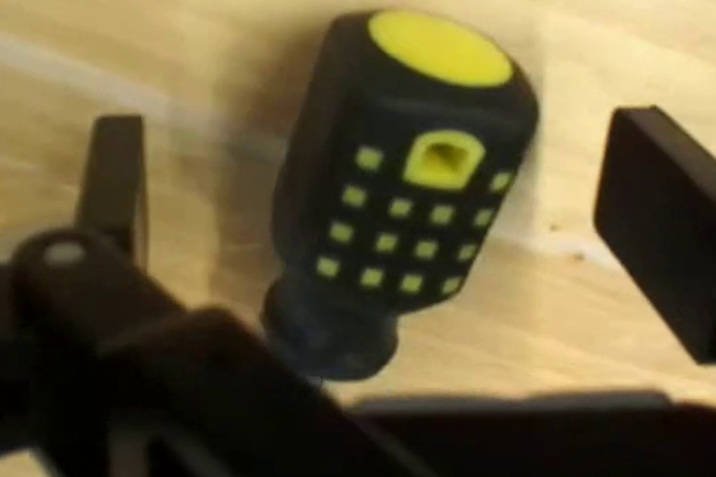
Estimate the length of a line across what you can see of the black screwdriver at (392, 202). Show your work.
True size: about 3.4 cm
Edge pixels: (282, 167), (489, 233)
Size in the image = sqrt((489 - 282)^2 + (233 - 167)^2) = 217 px
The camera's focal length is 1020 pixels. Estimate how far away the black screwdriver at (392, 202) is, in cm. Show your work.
Depth = focal length * true size / size in the image = 1020 * 3.4 / 217 = 16.0 cm
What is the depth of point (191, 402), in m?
0.089
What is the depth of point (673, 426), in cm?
9.4
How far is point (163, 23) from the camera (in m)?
0.168
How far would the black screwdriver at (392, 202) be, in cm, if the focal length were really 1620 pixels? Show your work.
Depth = focal length * true size / size in the image = 1620 * 3.4 / 217 = 25.4 cm
